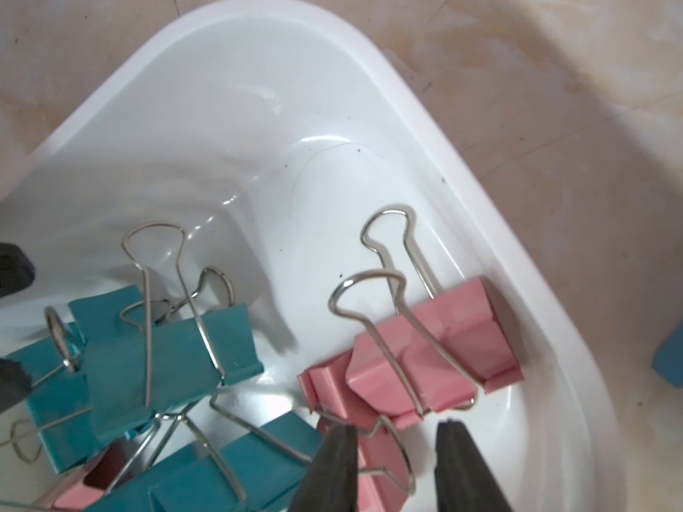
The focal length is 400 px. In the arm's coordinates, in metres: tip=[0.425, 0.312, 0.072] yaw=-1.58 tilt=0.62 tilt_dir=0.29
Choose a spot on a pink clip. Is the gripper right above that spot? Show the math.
Pink clip: pixel (329, 395)
Going straight down, the gripper lands at: (416, 408)
Error right in the image ≈ -0.029 m
Error up in the image ≈ 0.002 m
Image right, in the arm's axes = (cos(yaw), sin(yaw)) = (cos(-1.58), sin(-1.58)) = (-0.009, -1.000)
Image up, in the arm's axes = (-sin(yaw), cos(yaw)) = (1.000, -0.009)
Move = error right * image right + error up * image up = -0.029 * (-0.009, -1.000) + 0.002 * (1.000, -0.009) = (0.002, 0.029) m
New position = tip + move = (0.425, 0.312) + (0.002, 0.029) = (0.427, 0.341) m
Length of the move = sqrt(0.002^2 + 0.029^2) = 0.029 m
Lined up (within 0.02 m)? 0.029 >= 0.02, so no
